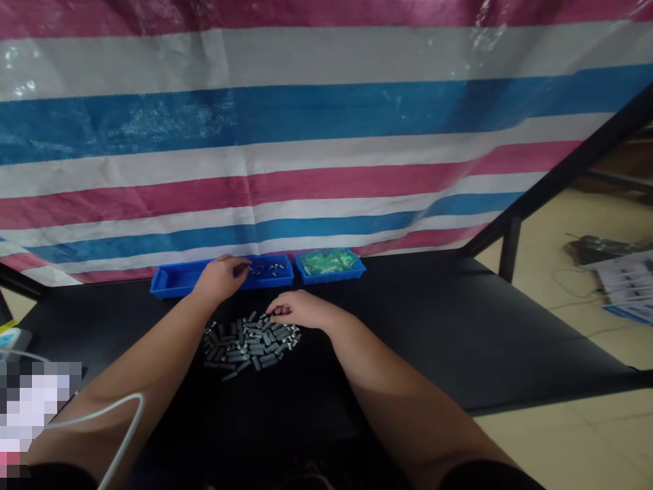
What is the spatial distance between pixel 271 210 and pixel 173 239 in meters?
0.221

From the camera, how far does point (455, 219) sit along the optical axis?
67.2 centimetres

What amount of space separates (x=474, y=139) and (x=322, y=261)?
37.2cm

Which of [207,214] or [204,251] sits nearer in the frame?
[207,214]

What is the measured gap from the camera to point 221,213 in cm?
36.2

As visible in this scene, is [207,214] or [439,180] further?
[439,180]

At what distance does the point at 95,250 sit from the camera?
332 millimetres

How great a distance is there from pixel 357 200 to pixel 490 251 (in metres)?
0.437

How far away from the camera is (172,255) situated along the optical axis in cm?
41.6

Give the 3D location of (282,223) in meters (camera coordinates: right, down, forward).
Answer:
(-0.092, -0.059, 0.442)

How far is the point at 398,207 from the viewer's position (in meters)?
0.487

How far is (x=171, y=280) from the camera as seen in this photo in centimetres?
44.5

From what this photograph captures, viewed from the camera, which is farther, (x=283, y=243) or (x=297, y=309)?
(x=283, y=243)

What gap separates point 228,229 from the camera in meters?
0.408

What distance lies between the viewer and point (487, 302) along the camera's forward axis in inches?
29.78

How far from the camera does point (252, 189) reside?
33.9 centimetres

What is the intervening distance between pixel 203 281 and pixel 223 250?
14.8 cm

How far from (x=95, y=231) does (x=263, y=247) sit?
13.07 inches

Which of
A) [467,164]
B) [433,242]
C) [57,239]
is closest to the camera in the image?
[57,239]

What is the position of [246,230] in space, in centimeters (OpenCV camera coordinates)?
(-16.8, -4.0, 42.5)

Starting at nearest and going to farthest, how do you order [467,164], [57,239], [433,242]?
1. [57,239]
2. [467,164]
3. [433,242]

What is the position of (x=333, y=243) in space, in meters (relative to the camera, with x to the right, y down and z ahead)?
(0.014, -0.006, 0.544)

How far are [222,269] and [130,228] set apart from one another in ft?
0.651
